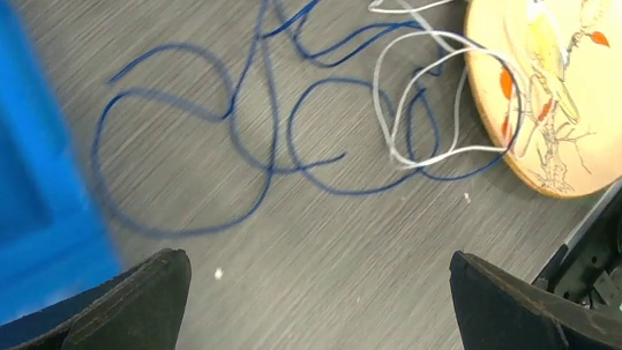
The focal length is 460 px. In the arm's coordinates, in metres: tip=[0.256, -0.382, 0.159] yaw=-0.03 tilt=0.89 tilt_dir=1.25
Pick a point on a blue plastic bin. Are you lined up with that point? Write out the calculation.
Blue plastic bin: at (34, 239)
Where the gripper would land if it went straight down: (246, 222)
Gap right in the image ≈ -0.094 m
Gap up in the image ≈ 0.003 m
Image right, in the arm's axes = (cos(yaw), sin(yaw)) = (cos(-0.03), sin(-0.03)) = (1.000, -0.030)
Image up, in the arm's axes = (-sin(yaw), cos(yaw)) = (0.030, 1.000)
Move = gap right · image right + gap up · image up = -0.094 · (1.000, -0.030) + 0.003 · (0.030, 1.000) = (-0.094, 0.006) m
Goal = tip + move = (0.256, -0.382) + (-0.094, 0.006) = (0.162, -0.376) m
Length of the move = √((-0.094)² + 0.006²) = 0.094 m
Lined up (within 0.02 m)? 0.094 ≥ 0.02, so no
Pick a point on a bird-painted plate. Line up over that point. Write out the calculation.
Bird-painted plate: at (570, 1)
Where the gripper would land if it went straight down: (246, 222)
Gap right in the image ≈ 0.245 m
Gap up in the image ≈ 0.162 m
Image right, in the arm's axes = (cos(yaw), sin(yaw)) = (cos(-0.03), sin(-0.03)) = (1.000, -0.030)
Image up, in the arm's axes = (-sin(yaw), cos(yaw)) = (0.030, 1.000)
Move = gap right · image right + gap up · image up = 0.245 · (1.000, -0.030) + 0.162 · (0.030, 1.000) = (0.250, 0.155) m
Goal = tip + move = (0.256, -0.382) + (0.250, 0.155) = (0.506, -0.227) m
Length of the move = √(0.250² + 0.155²) = 0.294 m
Lined up to begin with (within 0.02 m)? 0.294 ≥ 0.02, so no
